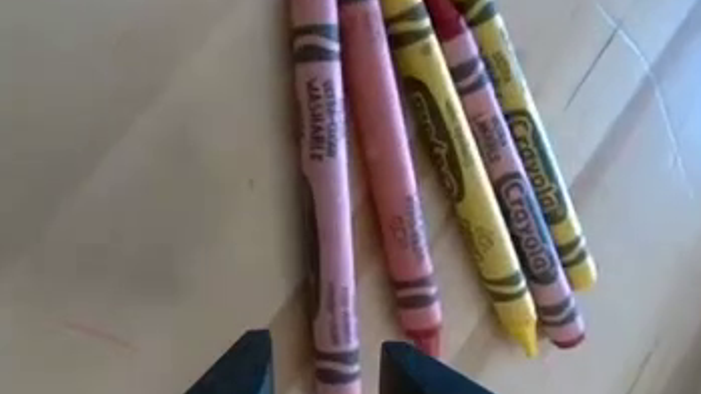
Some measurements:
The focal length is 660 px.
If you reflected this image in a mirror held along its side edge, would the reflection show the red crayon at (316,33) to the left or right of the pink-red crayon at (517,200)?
right

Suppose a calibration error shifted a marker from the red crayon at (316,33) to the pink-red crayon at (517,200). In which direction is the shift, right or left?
right

